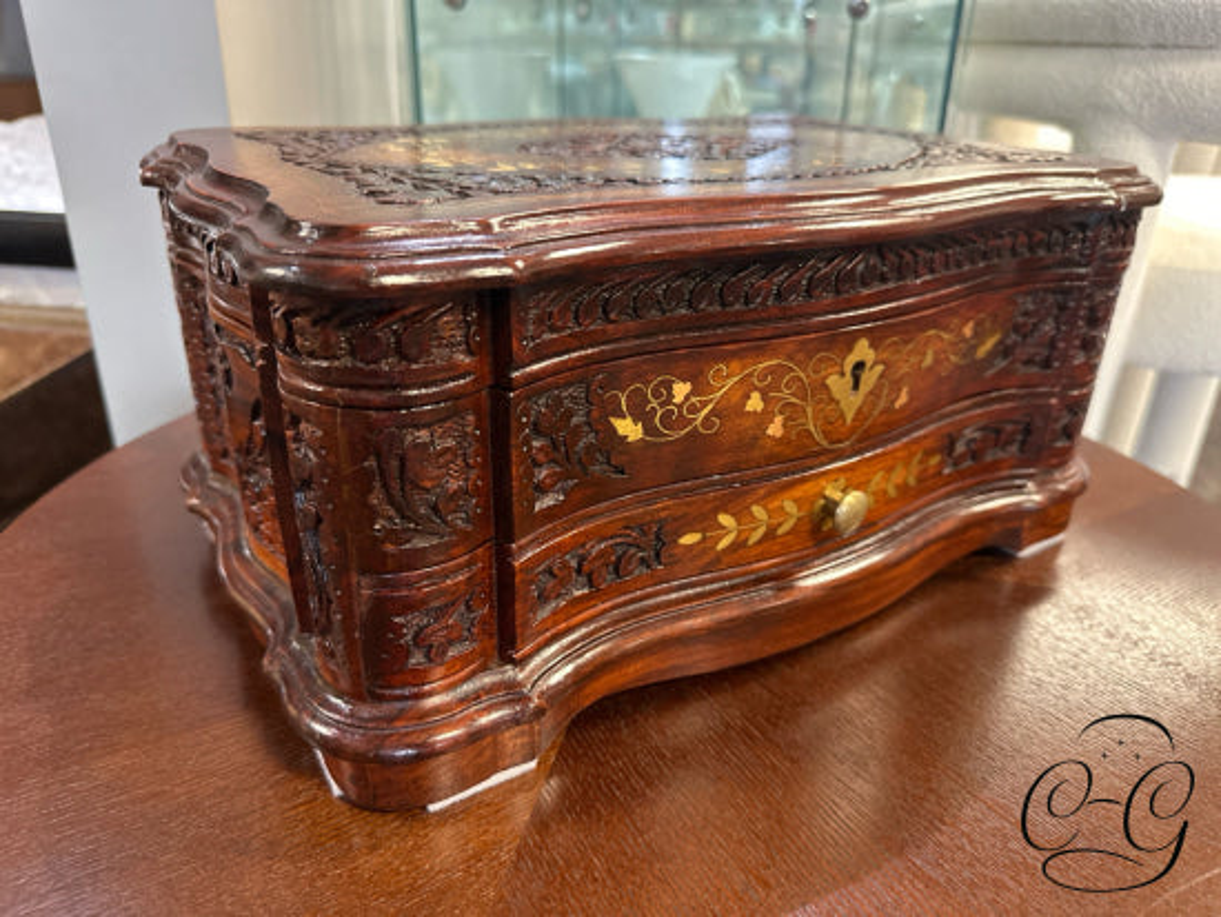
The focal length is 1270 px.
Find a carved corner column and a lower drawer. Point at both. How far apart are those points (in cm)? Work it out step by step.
Carved corner column: at (389, 489), depth: about 39.6 cm
Lower drawer: at (767, 520), depth: about 49.8 cm
Offset in the image plane: about 13.1 cm
Depth offset = 49.8 - 39.6 = 10.2 cm
Distance = sqrt(offset in the image plane^2 + depth offset^2) = sqrt(13.1^2 + 10.2^2) = 16.6 cm
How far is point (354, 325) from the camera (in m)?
0.376
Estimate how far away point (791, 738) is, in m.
0.480
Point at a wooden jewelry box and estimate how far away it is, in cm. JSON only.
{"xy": [613, 402], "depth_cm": 43.6}
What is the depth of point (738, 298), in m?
0.441
